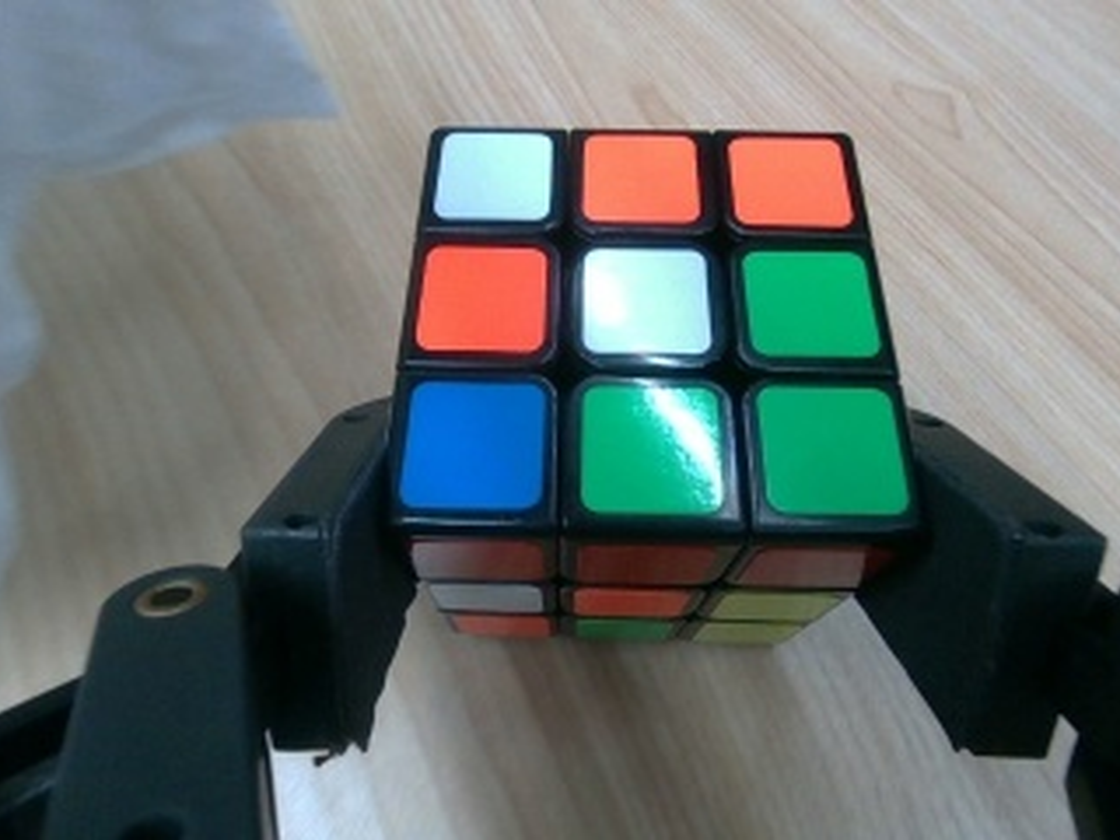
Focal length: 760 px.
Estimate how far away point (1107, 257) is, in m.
0.16
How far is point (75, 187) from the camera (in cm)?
17.7
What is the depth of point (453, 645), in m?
0.13
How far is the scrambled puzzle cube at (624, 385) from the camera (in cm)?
7.4
